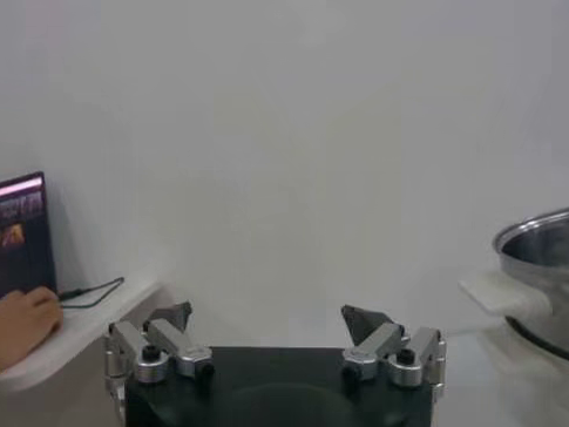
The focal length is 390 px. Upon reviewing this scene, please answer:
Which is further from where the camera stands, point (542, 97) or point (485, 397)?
point (542, 97)

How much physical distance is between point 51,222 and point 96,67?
0.313 metres

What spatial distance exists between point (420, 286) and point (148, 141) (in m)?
0.539

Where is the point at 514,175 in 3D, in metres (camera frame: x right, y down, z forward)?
(0.355, -0.059, 0.628)

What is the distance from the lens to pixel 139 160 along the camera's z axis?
692 millimetres

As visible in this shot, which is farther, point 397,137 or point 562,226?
point 397,137

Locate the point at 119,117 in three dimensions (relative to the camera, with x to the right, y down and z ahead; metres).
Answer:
(-0.305, -0.176, 0.687)

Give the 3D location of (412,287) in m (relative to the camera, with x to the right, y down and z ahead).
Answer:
(0.213, 0.125, 0.666)

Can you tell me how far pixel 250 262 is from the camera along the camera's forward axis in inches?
27.24

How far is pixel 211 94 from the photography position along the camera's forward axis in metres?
0.663

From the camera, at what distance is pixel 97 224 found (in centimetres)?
71.7

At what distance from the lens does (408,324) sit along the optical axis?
26.53 inches

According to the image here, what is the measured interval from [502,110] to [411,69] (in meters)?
0.152

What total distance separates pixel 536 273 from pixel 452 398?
0.891 ft

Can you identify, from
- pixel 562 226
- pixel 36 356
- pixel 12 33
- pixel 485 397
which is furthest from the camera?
pixel 12 33

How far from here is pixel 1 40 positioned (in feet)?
2.268

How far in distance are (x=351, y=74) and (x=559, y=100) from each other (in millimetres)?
308

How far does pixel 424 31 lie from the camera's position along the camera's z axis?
0.615 meters

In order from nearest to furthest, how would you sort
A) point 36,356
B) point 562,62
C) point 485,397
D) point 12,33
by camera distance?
point 36,356, point 485,397, point 562,62, point 12,33

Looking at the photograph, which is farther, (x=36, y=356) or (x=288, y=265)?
(x=288, y=265)

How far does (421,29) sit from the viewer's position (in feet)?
2.019

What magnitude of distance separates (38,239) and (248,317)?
16.51 inches

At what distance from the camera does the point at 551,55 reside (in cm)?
60.2
